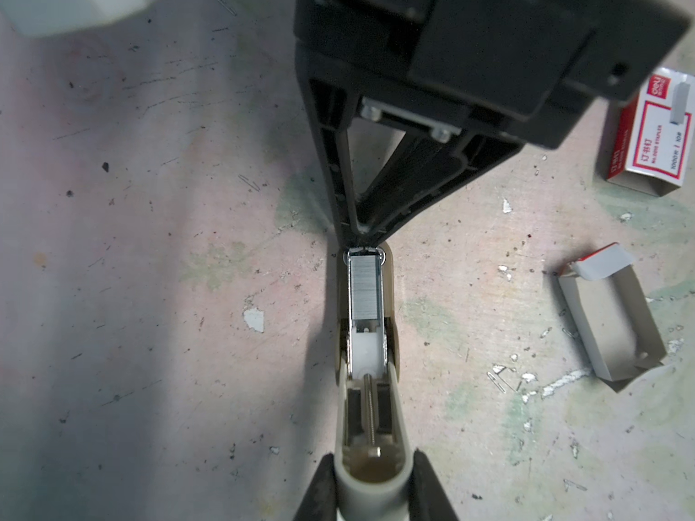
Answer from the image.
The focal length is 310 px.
Question: What depth would a depth sensor at the camera report for the red-and-white staple box at column 648, row 130 (mm)?
Answer: 143 mm.

Question: Which of the two, the staples at column 365, row 289 or the spot at column 156, row 102, is further from the camera?
Answer: The spot at column 156, row 102.

Question: Give me the depth of the beige stapler at column 394, row 364. In mm, please.
Answer: 132 mm.

Question: Given 100 mm, is the empty open cardboard tray at column 609, row 316 nearer the camera than that?
Answer: No.

